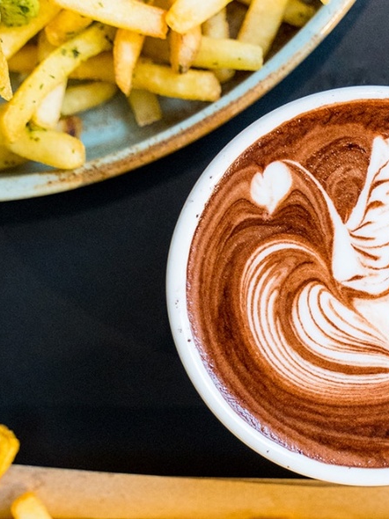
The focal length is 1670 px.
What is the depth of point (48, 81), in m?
0.435
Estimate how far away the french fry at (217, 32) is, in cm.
45.3
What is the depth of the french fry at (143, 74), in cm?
44.3
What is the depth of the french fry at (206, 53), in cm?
44.0
